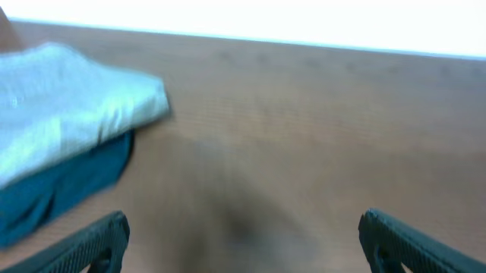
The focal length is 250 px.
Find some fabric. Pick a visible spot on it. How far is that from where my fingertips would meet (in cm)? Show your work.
Where the fingertips would meet: pixel (242, 224), depth ≈ 9.5 cm
Fabric: pixel (36, 199), depth ≈ 25.4 cm
Ahead = object depth - fingertip depth = 25.4 - 9.5 = 15.9 cm
Right of the fingertips ≈ -21.6 cm
Down from the fingertips ≈ 3.2 cm
Distance = √(ahead² + right² + down²) = √(15.9² + (-21.6)² + 3.2²) = 27.0 cm
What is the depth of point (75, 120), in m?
0.28
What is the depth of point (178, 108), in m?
0.41
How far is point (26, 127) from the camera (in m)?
0.26
